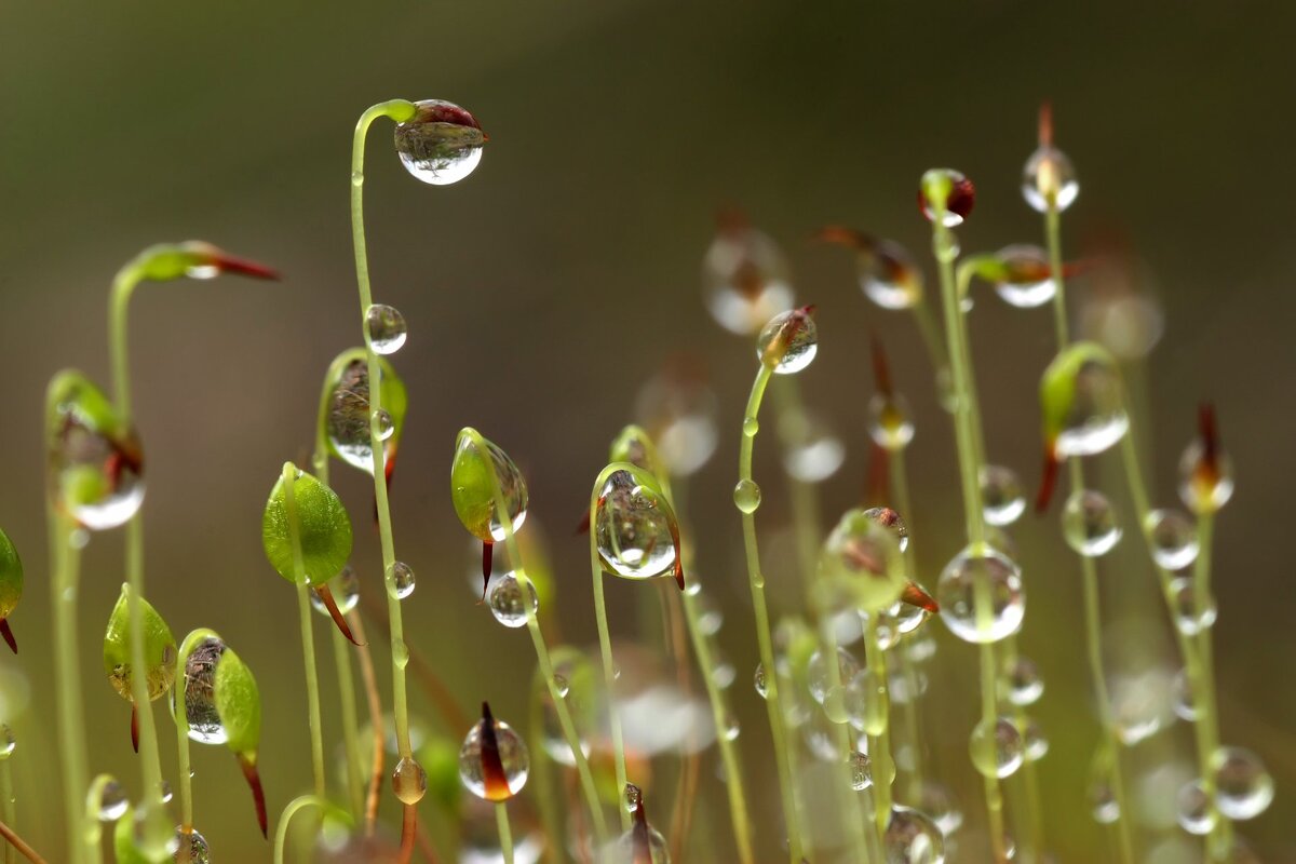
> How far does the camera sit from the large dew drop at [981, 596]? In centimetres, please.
approx. 3.7 cm
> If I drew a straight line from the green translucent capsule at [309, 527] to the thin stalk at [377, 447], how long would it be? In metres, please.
approx. 0.002 m
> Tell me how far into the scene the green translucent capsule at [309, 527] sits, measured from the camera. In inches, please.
approx. 1.3 in
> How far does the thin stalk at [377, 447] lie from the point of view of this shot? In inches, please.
approx. 1.3 in
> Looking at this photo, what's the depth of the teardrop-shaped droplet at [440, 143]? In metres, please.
approx. 0.036 m
